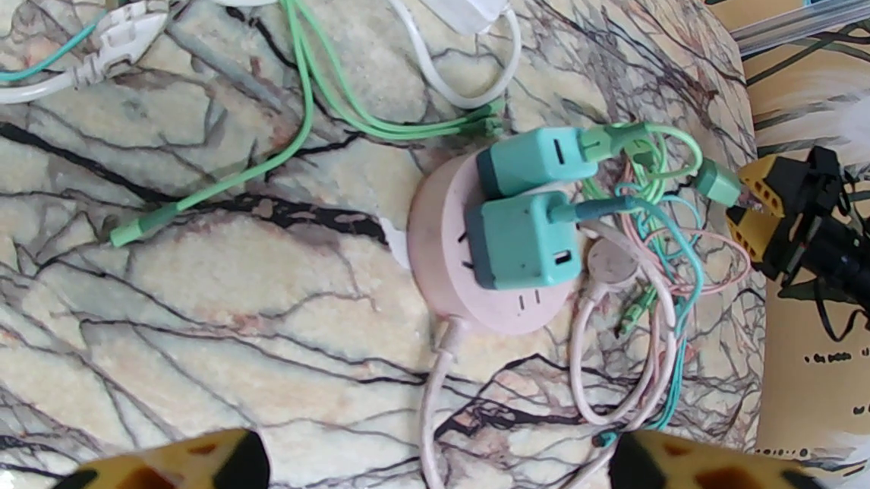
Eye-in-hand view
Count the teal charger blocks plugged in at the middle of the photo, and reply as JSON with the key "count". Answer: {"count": 2}
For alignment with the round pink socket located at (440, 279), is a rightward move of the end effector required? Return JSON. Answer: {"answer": true}
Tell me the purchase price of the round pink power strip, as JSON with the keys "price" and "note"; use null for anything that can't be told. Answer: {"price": null, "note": "The photo doesn't show what it cost."}
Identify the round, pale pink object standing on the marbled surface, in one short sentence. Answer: It is a round power strip with outlets.
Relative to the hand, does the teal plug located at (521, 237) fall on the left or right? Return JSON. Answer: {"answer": "right"}
